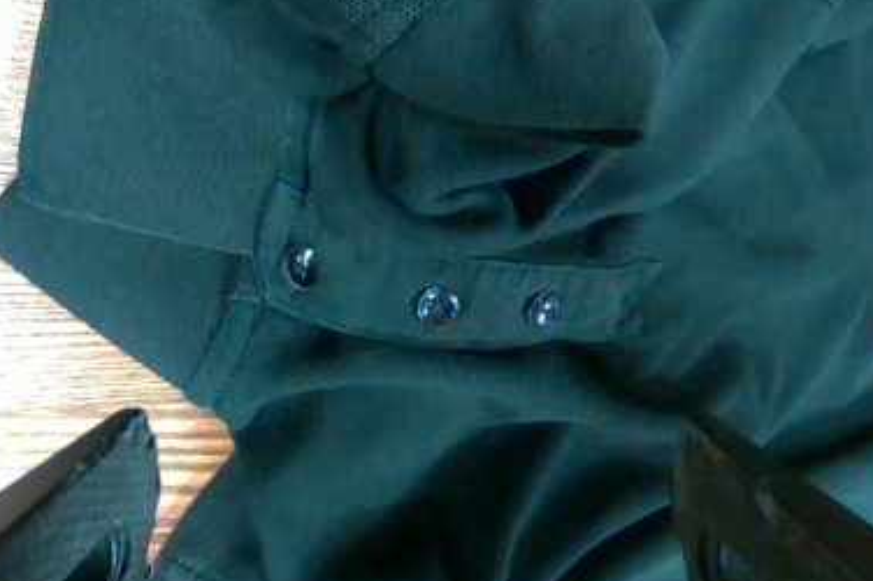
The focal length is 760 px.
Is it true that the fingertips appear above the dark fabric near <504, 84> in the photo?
No.

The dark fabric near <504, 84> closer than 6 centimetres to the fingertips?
No.

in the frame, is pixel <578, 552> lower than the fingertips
Yes.

